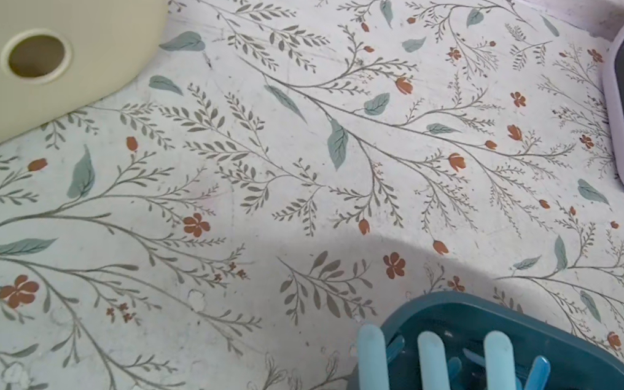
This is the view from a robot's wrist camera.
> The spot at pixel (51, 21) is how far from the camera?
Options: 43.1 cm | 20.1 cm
20.1 cm
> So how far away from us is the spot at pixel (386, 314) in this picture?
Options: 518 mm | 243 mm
243 mm
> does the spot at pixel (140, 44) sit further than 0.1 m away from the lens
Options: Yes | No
Yes
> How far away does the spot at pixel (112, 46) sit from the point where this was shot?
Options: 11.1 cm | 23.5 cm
23.5 cm
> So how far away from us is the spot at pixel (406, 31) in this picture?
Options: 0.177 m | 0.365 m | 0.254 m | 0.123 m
0.365 m
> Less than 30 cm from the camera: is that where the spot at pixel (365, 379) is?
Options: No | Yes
Yes
